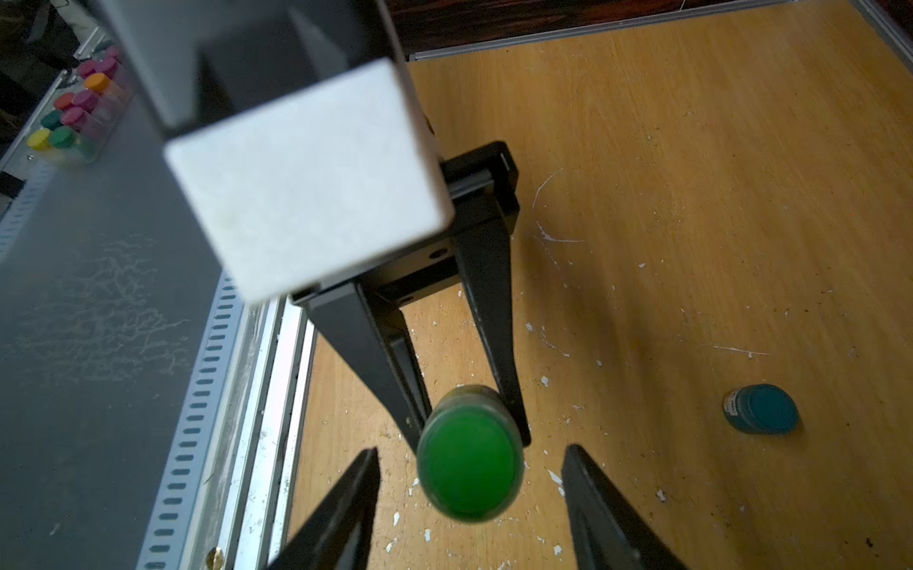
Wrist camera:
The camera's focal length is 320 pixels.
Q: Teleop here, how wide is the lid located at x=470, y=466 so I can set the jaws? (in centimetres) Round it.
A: 3
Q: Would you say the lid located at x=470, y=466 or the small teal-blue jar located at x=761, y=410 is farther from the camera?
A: small teal-blue jar
